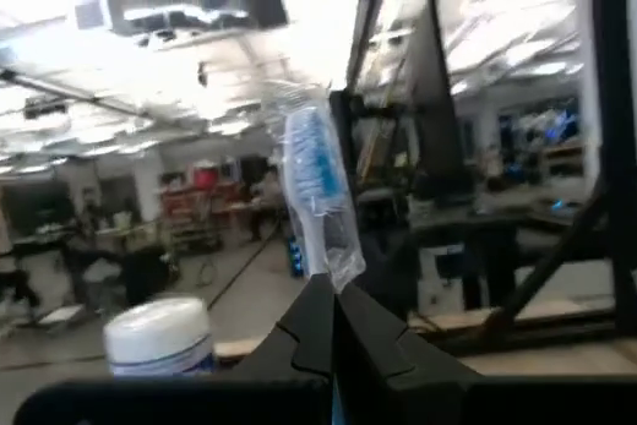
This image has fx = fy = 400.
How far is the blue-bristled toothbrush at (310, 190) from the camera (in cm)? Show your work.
Actual span ~ 1.8 cm
Endpoints: (286, 196), (342, 184)
Apparent span = sqrt((342 - 286)**2 + (196 - 184)**2) = 57 px
Distance = focal length * actual span / apparent span = 400 * 1.8 / 57 = 12.6 cm
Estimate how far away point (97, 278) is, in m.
3.96
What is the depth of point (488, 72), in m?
3.56
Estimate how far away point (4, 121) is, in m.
4.26
